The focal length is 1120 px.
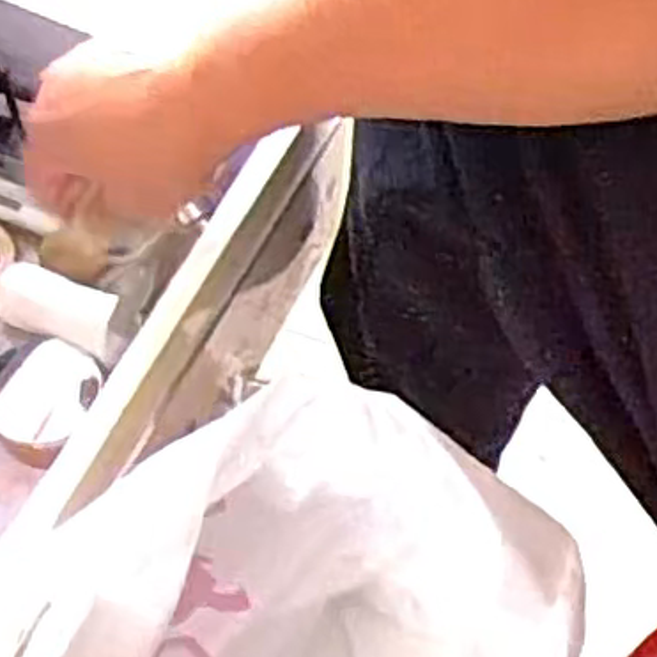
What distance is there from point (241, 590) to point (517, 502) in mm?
169

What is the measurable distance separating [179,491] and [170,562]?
1.20 inches

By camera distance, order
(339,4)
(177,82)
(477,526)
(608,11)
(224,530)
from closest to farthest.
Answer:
(608,11), (339,4), (177,82), (477,526), (224,530)

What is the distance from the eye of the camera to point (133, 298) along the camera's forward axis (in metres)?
0.620

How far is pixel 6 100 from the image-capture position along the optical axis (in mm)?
686

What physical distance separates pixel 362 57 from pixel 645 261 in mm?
129

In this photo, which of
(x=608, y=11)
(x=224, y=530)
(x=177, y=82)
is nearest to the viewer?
(x=608, y=11)

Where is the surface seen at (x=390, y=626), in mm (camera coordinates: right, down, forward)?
(38, 182, 672)

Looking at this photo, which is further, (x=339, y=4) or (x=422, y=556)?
(x=422, y=556)

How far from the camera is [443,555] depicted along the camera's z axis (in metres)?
0.505

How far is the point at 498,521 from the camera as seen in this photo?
0.480 metres

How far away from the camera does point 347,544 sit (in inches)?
23.07

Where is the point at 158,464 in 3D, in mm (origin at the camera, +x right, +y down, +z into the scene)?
(-70, 57, 466)

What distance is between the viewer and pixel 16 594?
440 mm

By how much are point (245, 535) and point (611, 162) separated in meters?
0.268

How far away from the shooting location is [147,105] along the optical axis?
447 millimetres

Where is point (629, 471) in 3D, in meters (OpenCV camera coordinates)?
(0.123, 0.059, 0.448)

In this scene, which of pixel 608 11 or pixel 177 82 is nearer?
pixel 608 11

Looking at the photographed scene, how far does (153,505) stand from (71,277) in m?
0.223

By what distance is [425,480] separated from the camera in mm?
505

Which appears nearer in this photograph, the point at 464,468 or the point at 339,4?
the point at 339,4

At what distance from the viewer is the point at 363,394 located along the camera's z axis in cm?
49.8

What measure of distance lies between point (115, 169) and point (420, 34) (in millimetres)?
158
